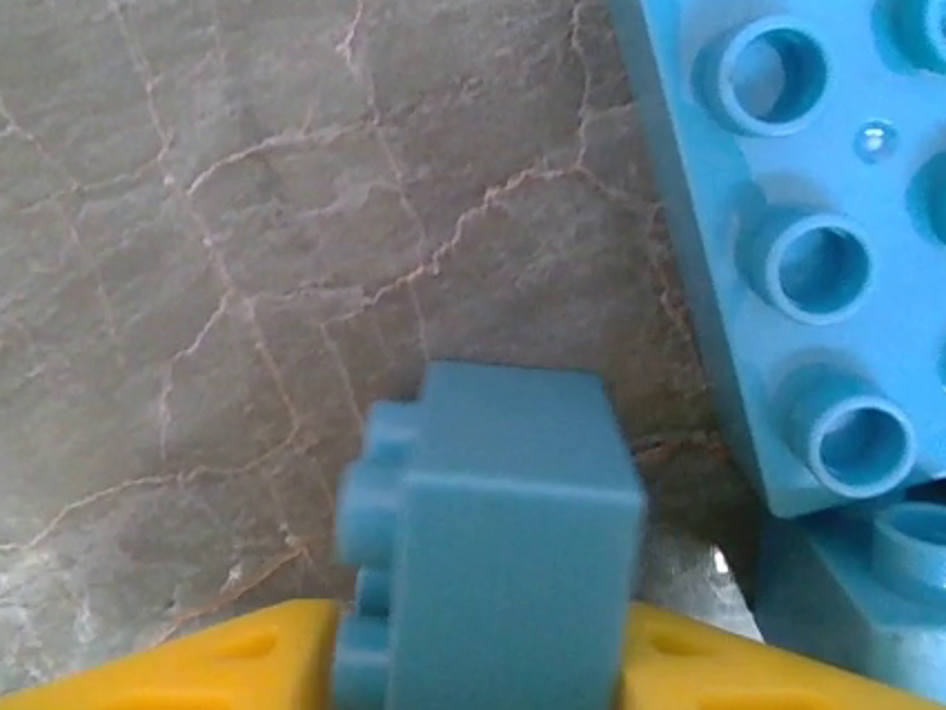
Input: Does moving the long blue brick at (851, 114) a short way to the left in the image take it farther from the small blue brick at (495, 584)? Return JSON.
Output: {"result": "no"}
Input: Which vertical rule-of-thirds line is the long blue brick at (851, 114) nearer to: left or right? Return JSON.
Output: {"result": "right"}
